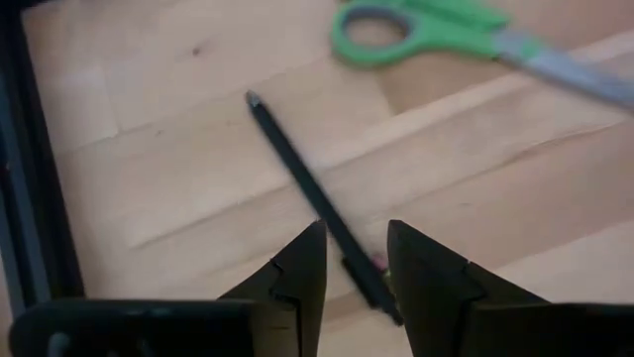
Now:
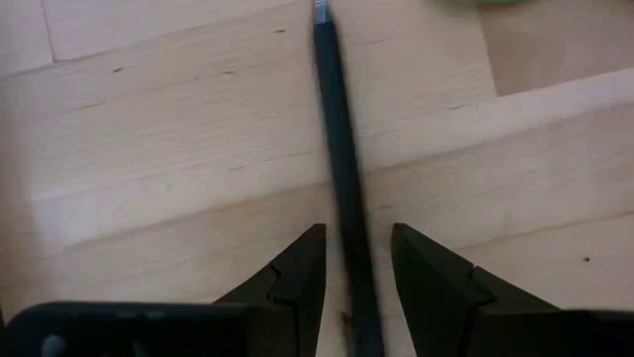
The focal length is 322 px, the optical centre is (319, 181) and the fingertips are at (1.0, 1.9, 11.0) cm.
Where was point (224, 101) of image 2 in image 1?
[227, 142]
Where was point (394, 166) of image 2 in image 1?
[333, 167]
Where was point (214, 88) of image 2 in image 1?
[221, 135]
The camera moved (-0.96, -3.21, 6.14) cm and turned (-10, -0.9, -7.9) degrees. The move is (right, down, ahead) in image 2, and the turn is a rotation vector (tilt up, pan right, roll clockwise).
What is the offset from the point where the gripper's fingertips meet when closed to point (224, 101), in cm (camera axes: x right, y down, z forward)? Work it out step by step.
Match in image 1: (227, 142)
Lens distortion: small
Without the rotation = (227, 142) rotated by (10, 0.9, 7.9) degrees = (239, 71)
Parallax in y = 71 - 101 = -30 px
Pixels from centre = 71 - 181 = -110 px
Depth = (focal length * move down - pixels from centre * move ahead) / parallax = (322 * (-3.21) - (-110) * 6.14) / (-30) = (-1033.62 - (-675.4)) / (-30) = -358.22 / (-30) = 11.9 cm
Right of the camera = (x - centre x) * depth / focal length = (224 - 319) * 11.9 / 322 = -3.5 cm
Down from the camera = (y - centre y) * depth / focal length = (101 - 181) * 11.9 / 322 = -3.0 cm
Offset = (right, down, depth) - fingertips = (-3.5, -3.0, 11.9) - (1.0, 1.9, 11.0) = (-4.5, -4.9, 0.9) cm
Is that point where the fingertips would close? no
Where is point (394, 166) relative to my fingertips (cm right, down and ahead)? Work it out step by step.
Match in image 1: (333, 167)
Lens distortion: small
Without the rotation = (333, 167) rotated by (10, 0.9, 7.9) degrees = (344, 112)
Parallax in y = 112 - 166 = -54 px
Pixels from centre = 112 - 181 = -69 px
Depth = (focal length * move down - pixels from centre * move ahead) / parallax = (322 * (-3.21) - (-69) * 6.14) / (-54) = (-1033.62 - (-423.66)) / (-54) = -609.96 / (-54) = 11.3 cm
Right of the camera = (x - centre x) * depth / focal length = (394 - 319) * 11.3 / 322 = 2.6 cm
Down from the camera = (y - centre y) * depth / focal length = (166 - 181) * 11.3 / 322 = -0.5 cm
Offset = (right, down, depth) - fingertips = (2.6, -0.5, 11.3) - (1.0, 1.9, 11.0) = (1.6, -2.4, 0.3) cm
Is that point where the fingertips would close? no
